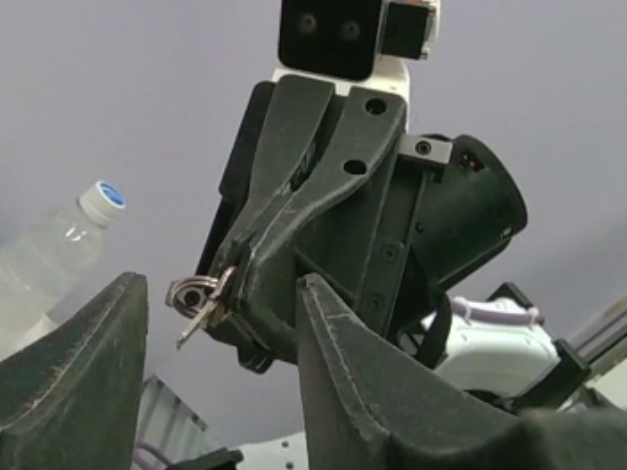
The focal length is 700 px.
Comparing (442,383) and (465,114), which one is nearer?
(442,383)

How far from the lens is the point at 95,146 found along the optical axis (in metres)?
0.737

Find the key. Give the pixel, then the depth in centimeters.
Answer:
(195, 298), 17.3 centimeters

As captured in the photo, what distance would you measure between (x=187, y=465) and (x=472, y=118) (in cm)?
44.6

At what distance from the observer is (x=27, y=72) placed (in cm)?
71.5

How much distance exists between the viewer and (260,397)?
2.722ft

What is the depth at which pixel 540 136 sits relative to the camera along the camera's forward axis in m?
0.737

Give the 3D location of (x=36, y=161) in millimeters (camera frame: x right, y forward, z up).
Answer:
(-305, 740, 81)

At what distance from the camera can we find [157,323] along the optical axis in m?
0.800

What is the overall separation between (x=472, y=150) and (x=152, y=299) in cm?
53.5

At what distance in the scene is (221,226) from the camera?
0.271 m

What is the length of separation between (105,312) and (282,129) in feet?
0.454

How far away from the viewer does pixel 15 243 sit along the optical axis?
534 millimetres

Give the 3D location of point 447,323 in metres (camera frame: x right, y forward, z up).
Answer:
(0.078, 0.419, -0.051)

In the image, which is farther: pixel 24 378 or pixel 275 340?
pixel 275 340

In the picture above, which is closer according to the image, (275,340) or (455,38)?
(275,340)

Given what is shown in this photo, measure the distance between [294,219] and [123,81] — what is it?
0.580m

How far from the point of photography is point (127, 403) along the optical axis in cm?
12.4
